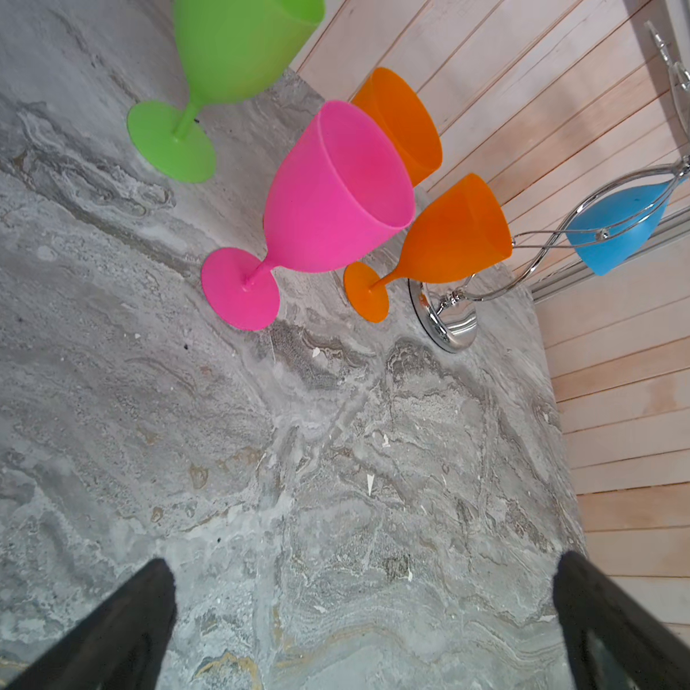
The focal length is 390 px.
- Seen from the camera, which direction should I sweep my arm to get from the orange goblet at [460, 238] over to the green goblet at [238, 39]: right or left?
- Left.
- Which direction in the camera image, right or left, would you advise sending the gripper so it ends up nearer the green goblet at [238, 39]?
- Left.
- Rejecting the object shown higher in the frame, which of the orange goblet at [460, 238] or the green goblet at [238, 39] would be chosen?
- The orange goblet.
